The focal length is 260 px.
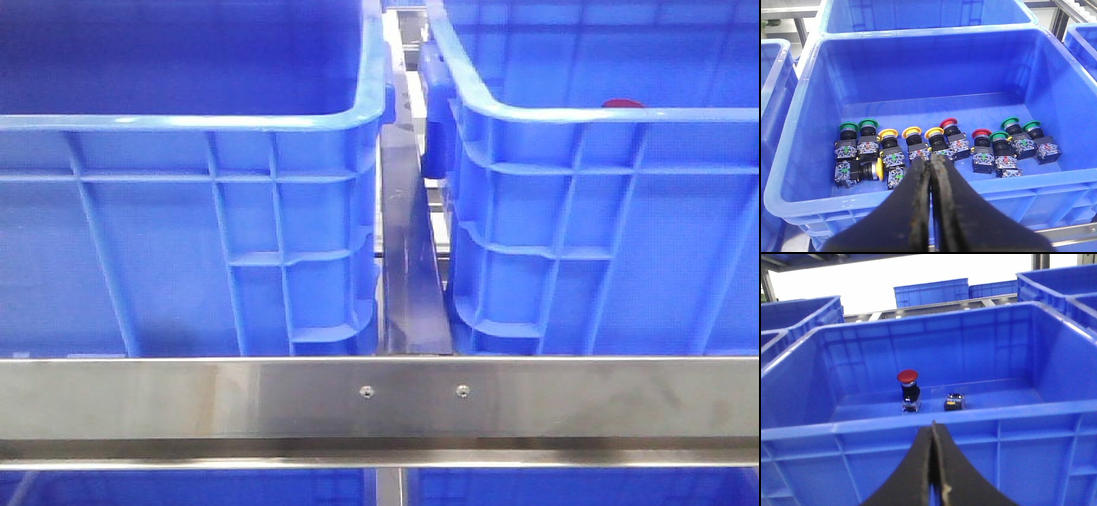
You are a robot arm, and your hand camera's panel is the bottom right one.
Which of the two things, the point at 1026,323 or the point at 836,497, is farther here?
the point at 1026,323

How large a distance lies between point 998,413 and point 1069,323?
22.8cm

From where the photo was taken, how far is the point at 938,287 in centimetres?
135.6

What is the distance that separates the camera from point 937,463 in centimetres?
8.8

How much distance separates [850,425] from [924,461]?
142 millimetres

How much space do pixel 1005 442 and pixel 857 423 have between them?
0.126 m

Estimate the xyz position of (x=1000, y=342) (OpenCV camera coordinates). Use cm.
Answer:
(13.3, -6.2, 49.4)

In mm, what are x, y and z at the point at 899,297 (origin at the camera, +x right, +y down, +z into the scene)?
(-167, -408, 1372)

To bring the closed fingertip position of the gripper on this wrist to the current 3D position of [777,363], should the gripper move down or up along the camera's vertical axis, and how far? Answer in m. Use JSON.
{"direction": "up", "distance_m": 0.048}

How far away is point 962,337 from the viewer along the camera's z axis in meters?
0.490

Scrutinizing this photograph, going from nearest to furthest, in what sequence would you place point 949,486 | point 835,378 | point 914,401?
point 949,486 < point 914,401 < point 835,378

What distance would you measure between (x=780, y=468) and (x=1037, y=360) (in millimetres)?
416

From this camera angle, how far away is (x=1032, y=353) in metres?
0.484

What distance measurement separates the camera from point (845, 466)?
23.3 centimetres

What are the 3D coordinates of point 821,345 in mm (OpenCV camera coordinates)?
(-206, -54, 486)

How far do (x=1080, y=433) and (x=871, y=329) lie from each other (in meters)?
0.382

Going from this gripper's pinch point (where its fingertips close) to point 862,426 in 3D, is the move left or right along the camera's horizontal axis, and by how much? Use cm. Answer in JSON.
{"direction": "left", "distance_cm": 5.7}

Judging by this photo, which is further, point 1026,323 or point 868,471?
point 1026,323

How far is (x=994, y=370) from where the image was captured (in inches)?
20.58

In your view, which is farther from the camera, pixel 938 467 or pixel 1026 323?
pixel 1026 323

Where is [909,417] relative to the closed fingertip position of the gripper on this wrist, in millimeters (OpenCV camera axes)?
(-19, 4, 92)

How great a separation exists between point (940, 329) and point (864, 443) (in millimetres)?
307

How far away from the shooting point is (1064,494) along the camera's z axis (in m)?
0.248

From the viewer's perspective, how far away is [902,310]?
1074 millimetres

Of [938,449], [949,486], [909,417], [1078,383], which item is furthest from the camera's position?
[1078,383]

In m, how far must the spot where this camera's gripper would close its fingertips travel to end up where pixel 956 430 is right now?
0.102

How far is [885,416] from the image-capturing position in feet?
1.556
